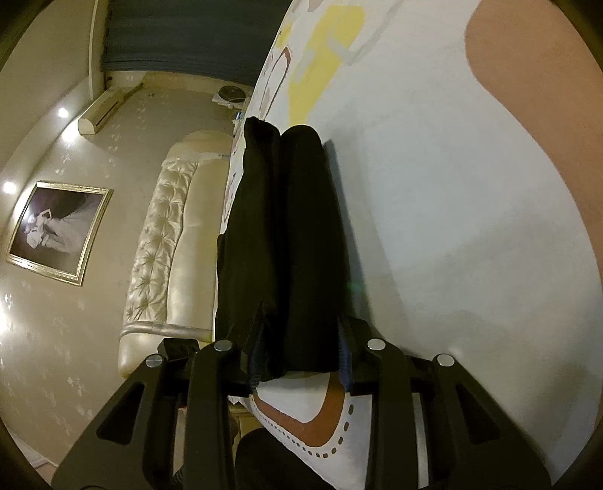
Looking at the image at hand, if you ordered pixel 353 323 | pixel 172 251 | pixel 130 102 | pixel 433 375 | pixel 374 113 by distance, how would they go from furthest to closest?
1. pixel 130 102
2. pixel 172 251
3. pixel 374 113
4. pixel 353 323
5. pixel 433 375

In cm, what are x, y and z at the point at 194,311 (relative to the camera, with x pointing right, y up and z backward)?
(-54.9, -35.1, -105.9)

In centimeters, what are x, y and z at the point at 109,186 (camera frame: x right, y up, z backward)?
(-167.7, 49.1, -146.0)

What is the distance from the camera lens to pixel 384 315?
9.4 cm

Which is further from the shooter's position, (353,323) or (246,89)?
(246,89)

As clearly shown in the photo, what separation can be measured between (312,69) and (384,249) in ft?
0.866

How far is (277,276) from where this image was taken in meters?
0.116

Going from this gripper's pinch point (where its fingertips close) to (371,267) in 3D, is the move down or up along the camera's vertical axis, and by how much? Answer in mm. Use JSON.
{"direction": "up", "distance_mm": 24}

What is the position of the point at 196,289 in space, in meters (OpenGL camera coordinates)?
(-0.561, -0.247, -1.121)

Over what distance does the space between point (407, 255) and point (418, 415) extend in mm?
67

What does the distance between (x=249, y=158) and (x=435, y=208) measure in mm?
129

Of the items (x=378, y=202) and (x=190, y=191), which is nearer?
(x=378, y=202)

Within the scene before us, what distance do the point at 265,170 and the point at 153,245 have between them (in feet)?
4.593

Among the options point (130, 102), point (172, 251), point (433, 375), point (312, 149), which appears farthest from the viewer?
point (130, 102)

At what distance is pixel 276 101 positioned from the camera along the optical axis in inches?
16.68

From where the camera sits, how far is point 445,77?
0.221 feet

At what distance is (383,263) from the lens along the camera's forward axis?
10.1cm

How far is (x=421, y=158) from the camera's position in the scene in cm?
8.5

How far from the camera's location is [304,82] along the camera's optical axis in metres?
0.258

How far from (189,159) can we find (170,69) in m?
1.849

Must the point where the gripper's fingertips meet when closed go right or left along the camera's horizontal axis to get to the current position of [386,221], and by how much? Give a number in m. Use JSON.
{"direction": "right", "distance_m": 0.038}

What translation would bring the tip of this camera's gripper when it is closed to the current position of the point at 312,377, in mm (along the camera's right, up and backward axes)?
(6, -57, -14)

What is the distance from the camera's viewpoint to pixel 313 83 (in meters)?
0.223

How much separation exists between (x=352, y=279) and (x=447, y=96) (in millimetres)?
103

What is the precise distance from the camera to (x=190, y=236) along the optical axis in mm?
1261

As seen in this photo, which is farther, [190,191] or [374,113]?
[190,191]

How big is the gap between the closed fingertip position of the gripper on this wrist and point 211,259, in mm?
1217
